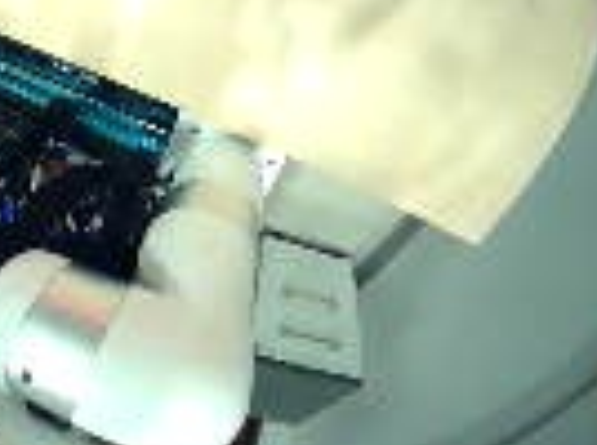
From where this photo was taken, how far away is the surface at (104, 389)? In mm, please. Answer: 147
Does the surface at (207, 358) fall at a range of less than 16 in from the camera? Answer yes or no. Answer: Yes.
